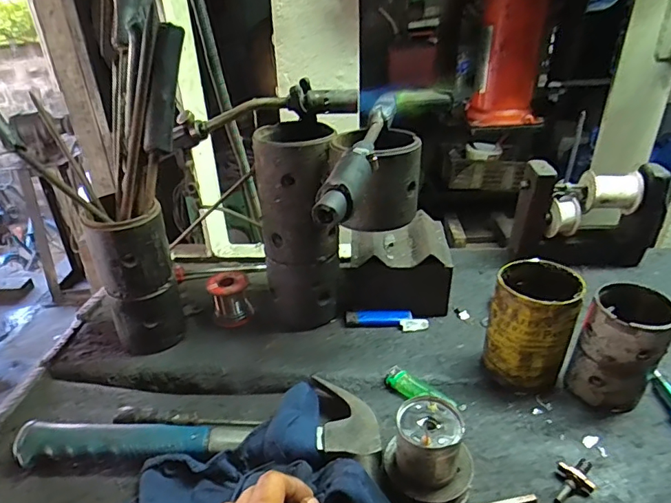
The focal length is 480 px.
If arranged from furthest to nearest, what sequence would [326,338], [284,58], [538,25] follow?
1. [538,25]
2. [284,58]
3. [326,338]

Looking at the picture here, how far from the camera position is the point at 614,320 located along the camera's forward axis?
432mm

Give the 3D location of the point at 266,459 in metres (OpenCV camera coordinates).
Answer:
(-0.063, 0.187, 0.418)

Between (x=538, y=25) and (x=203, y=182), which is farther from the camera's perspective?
(x=538, y=25)

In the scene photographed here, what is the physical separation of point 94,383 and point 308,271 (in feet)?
0.902

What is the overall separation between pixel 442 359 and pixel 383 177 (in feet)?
0.718

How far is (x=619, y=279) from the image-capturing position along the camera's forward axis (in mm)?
701

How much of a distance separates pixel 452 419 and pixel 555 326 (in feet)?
0.476

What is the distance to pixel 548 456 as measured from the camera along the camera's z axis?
430 millimetres

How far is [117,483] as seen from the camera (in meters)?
0.418

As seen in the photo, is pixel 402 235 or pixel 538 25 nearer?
pixel 402 235

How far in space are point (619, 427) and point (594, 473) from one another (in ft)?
0.201

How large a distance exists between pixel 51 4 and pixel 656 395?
6.985ft

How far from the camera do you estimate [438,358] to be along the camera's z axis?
1.781ft

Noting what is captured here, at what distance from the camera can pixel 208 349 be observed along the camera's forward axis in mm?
566

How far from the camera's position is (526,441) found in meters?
0.448

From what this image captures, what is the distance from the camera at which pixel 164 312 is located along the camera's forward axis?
21.73 inches

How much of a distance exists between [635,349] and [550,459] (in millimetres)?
122

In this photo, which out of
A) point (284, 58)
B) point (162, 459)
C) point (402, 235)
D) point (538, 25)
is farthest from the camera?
point (538, 25)

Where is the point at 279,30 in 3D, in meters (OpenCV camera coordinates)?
(-0.088, -0.330, 0.748)

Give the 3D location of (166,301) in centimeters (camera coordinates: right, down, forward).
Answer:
(-20.0, 6.0, 55.4)

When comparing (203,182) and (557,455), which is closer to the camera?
(557,455)

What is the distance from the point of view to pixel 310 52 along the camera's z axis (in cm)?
76.5
